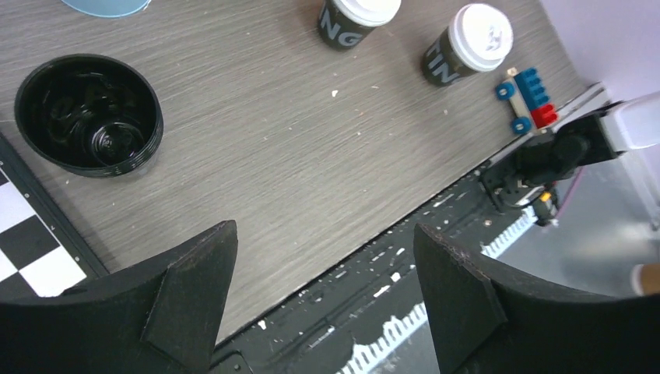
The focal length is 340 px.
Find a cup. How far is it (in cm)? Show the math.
Pixel: (471, 48)
Endpoints: (444, 30), (493, 69)
Size in the image = √((493 − 444)² + (69 − 30)²) = 63 px
True size ≈ 8.2 cm
Depth = focal length × true size / size in the image = 340 × 8.2 / 63 = 44.3 cm
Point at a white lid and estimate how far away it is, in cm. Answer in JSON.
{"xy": [479, 27], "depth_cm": 42.4}
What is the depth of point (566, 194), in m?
0.587
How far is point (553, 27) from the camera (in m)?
0.655
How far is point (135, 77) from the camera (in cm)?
25.6
